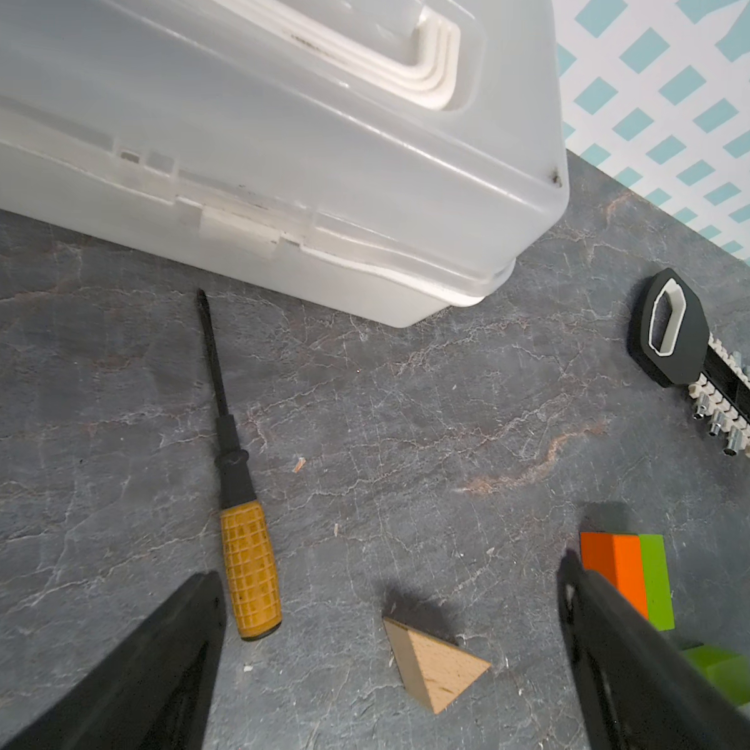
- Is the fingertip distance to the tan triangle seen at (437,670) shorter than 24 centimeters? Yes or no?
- Yes.
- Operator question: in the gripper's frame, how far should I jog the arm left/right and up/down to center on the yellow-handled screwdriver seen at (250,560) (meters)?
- 0.062 meters left / 0.073 meters down.
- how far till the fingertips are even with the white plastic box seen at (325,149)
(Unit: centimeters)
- About 10.1 centimeters.
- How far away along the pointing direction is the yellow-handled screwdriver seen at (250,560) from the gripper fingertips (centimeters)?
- About 7.0 centimeters.
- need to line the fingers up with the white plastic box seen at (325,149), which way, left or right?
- Left.
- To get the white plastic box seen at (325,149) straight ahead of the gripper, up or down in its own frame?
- Up.
